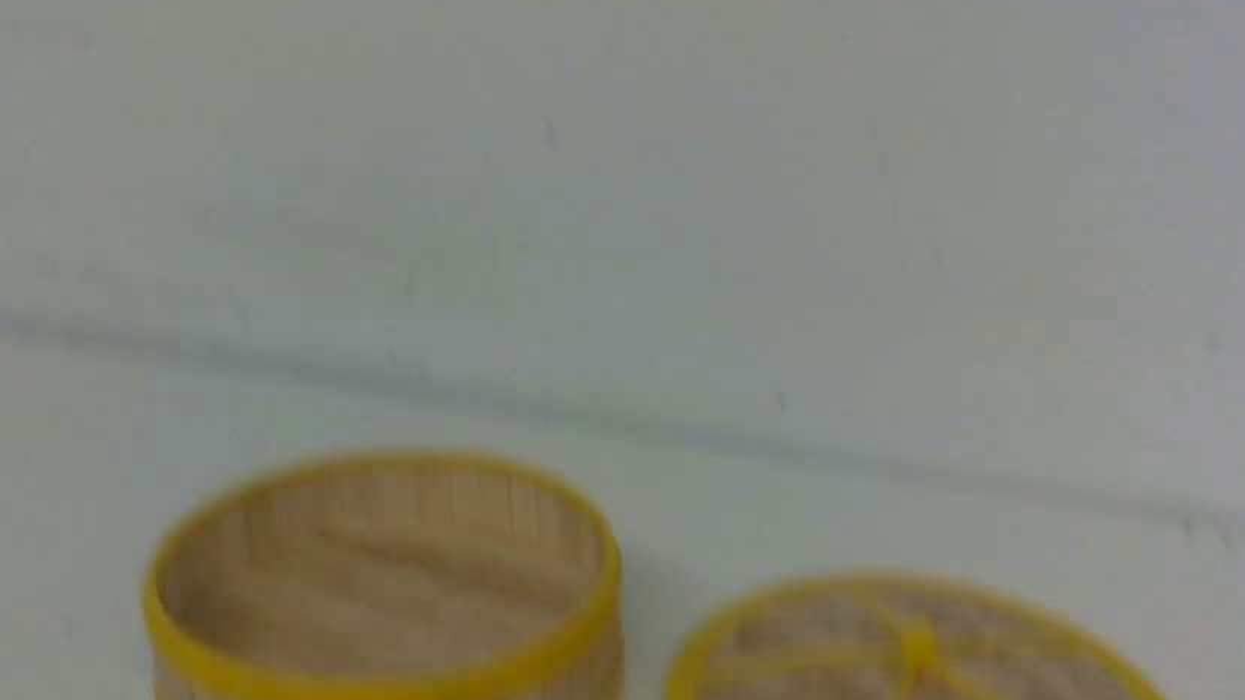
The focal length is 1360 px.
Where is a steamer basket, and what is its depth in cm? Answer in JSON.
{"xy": [379, 595], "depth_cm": 67.6}
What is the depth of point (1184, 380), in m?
0.761
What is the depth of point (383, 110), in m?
0.862
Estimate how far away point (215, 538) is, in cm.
67.1
